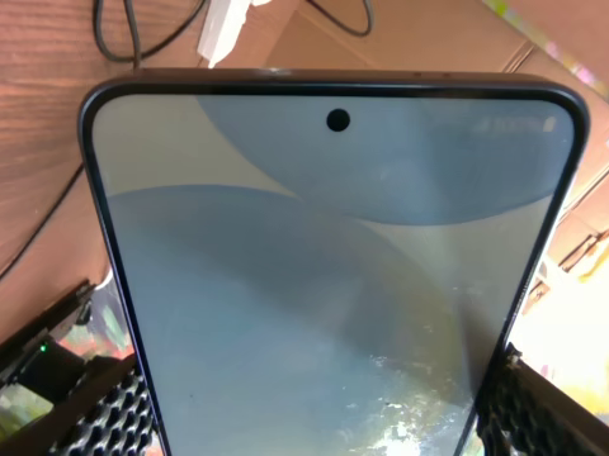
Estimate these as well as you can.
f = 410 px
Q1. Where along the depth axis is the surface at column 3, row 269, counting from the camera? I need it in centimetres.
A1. Approximately 39 cm

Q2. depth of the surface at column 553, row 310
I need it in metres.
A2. Approximately 0.99 m

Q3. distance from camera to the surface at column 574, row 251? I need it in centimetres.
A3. Approximately 94 cm

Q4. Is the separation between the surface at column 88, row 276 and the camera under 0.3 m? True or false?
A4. False

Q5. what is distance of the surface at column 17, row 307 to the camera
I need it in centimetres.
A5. Approximately 47 cm

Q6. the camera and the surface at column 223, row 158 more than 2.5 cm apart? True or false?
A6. True

